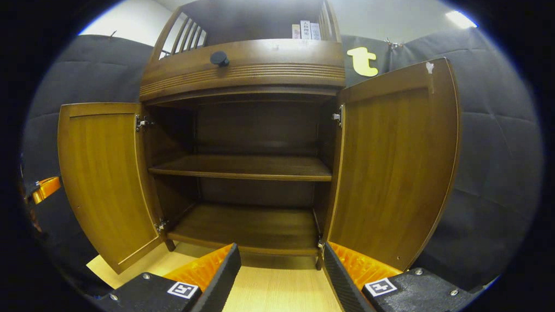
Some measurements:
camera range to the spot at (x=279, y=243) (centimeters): 47.8
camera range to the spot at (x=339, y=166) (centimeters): 34.1
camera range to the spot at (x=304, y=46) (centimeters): 31.1
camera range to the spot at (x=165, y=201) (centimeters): 47.3
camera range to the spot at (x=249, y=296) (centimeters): 32.4
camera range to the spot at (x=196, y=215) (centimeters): 60.2
